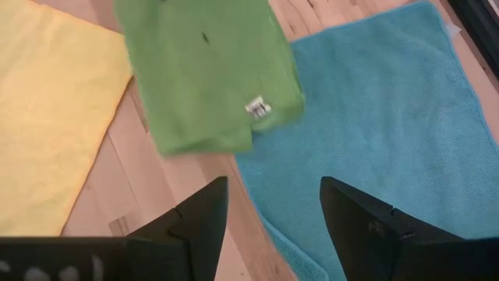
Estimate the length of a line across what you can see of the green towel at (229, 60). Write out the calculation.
Physical size ≈ 15.9 cm
Edge pixels: (139, 87), (288, 43)
Size in the image = √((288 - 139)² + (87 - 43)²) = 155 px
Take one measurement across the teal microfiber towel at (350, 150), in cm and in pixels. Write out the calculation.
Physical size ≈ 28.3 cm
Edge pixels: (245, 182), (481, 111)
Size in the image = √((481 - 245)² + (182 - 111)²) = 246 px
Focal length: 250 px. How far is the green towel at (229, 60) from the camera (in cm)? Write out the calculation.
Depth = focal length · physical size / size in the image = 250 · 15.9 / 155 = 25.6 cm
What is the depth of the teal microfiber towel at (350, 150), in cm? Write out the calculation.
Depth = focal length · physical size / size in the image = 250 · 28.3 / 246 = 28.8 cm
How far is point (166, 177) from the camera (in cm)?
30.5
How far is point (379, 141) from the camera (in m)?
0.291
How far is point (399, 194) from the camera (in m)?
0.284
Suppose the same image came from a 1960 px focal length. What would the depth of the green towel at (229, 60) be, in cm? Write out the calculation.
Depth = focal length · physical size / size in the image = 1960 · 15.9 / 155 = 201.1 cm
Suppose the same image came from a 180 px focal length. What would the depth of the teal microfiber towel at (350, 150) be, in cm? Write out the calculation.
Depth = focal length · physical size / size in the image = 180 · 28.3 / 246 = 20.7 cm
